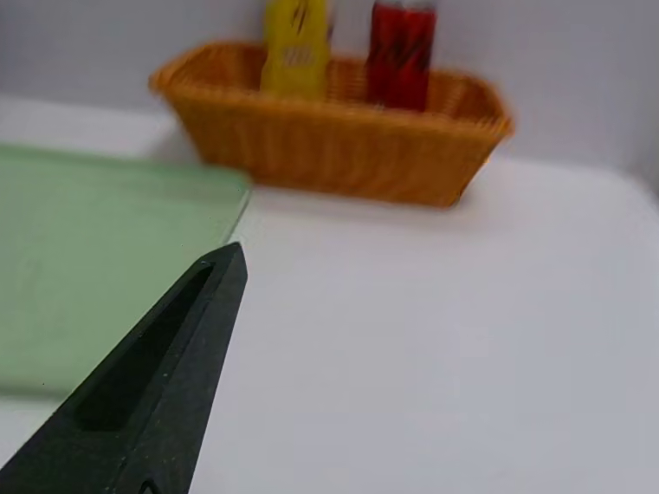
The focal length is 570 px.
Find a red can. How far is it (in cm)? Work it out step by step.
Pixel: (402, 28)
Edges: (370, 50), (431, 56)
Apparent size = √((431 − 370)² + (56 − 50)²) = 61 px
Physical size ≈ 5.1 cm
Depth = focal length × physical size ÷ apparent size = 570 × 5.1 ÷ 61 = 47.7 cm
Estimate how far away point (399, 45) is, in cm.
45.9
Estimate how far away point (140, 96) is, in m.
0.60
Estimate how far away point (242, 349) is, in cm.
31.3
